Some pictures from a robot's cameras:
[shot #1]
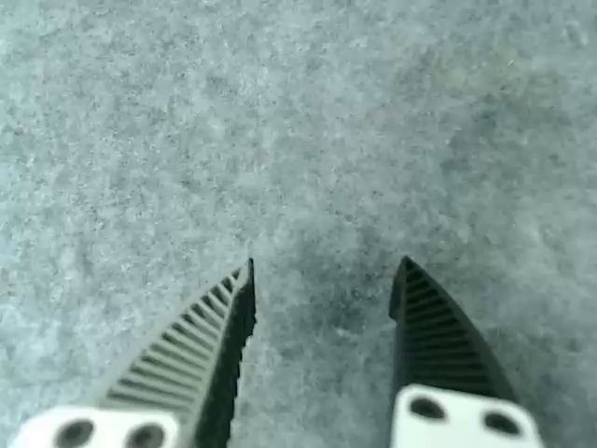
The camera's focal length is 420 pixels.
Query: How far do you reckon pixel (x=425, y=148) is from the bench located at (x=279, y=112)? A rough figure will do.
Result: 0.06 m
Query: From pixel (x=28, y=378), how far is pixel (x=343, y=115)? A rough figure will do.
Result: 0.15 m
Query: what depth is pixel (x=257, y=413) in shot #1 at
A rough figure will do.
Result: 0.15 m
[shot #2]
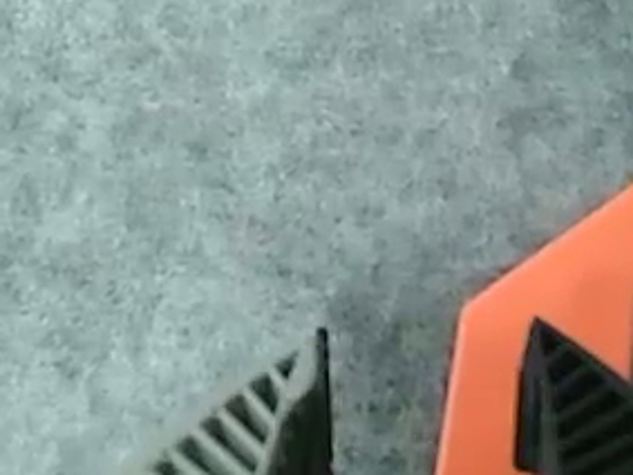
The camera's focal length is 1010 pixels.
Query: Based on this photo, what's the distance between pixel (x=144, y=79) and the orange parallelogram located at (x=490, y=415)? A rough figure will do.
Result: 0.08 m
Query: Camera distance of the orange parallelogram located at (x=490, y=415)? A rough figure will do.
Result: 0.14 m
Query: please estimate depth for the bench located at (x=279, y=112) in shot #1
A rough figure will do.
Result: 0.17 m
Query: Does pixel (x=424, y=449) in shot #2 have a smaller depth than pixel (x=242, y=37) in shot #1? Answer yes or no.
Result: yes
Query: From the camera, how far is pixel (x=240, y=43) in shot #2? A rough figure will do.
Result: 0.17 m
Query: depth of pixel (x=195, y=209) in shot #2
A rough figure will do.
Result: 0.17 m
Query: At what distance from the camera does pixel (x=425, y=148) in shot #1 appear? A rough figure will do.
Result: 0.16 m
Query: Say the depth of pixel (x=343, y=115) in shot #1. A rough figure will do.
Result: 0.16 m
